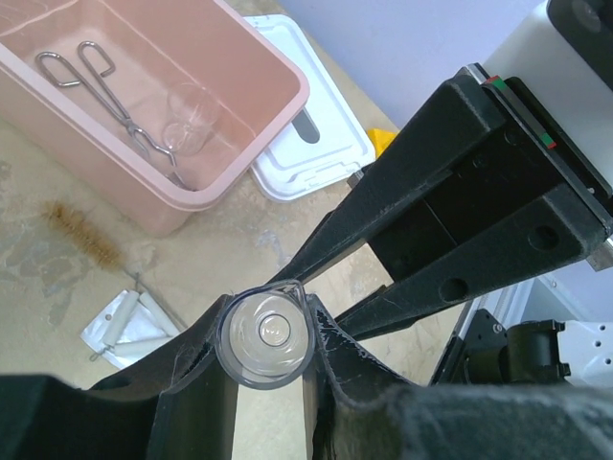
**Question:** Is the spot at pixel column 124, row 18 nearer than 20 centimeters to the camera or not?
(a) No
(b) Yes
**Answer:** a

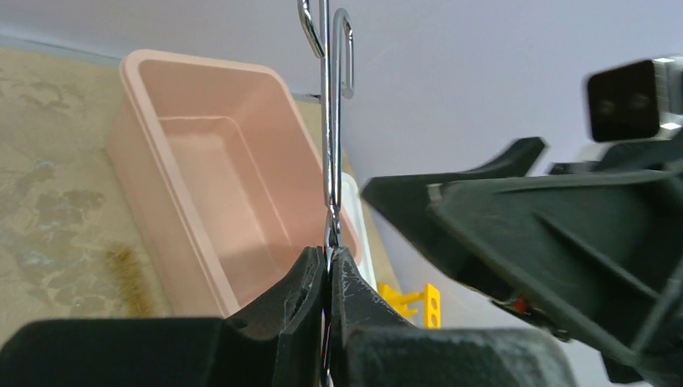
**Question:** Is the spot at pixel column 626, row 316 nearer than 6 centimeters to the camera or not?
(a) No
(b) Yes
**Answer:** a

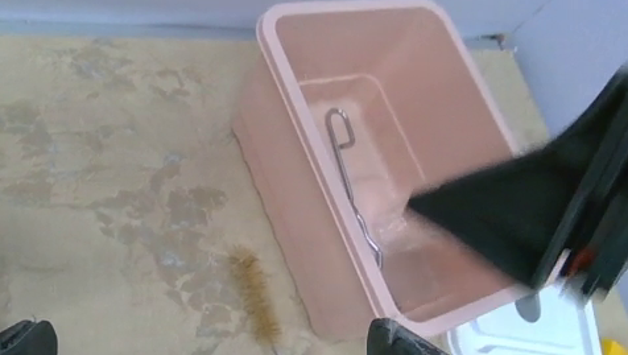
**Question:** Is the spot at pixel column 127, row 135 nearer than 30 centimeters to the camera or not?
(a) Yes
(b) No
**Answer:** b

